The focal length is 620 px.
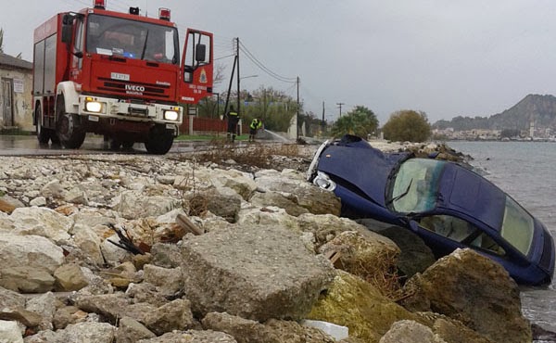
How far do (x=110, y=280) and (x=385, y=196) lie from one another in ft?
16.5

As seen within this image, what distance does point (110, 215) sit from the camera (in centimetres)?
609

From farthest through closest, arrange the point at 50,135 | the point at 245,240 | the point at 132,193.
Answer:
1. the point at 50,135
2. the point at 132,193
3. the point at 245,240

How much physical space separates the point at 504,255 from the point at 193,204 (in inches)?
153

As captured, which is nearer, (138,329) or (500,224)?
(138,329)

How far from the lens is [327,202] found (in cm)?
850

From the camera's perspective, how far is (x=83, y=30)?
13125 millimetres

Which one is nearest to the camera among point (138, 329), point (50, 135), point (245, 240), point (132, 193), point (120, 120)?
point (138, 329)

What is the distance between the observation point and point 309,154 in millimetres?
24016

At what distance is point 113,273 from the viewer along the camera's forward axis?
435 cm

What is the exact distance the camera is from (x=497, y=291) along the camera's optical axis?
5805 millimetres

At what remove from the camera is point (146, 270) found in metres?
4.21

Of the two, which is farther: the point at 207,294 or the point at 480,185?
the point at 480,185

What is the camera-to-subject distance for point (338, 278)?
173 inches

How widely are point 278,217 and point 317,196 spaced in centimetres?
195

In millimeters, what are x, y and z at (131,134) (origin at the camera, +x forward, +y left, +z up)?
(14656, 3484, 868)

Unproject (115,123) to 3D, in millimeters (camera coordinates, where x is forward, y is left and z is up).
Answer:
(13859, 3648, 1071)

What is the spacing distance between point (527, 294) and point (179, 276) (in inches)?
207

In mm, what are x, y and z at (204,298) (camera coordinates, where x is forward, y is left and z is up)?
(3617, 431, -741)

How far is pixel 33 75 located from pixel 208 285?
51.0 ft

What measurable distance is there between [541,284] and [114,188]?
18.3 ft

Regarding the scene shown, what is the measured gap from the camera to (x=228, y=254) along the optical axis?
3879 millimetres

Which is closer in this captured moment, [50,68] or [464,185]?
[464,185]
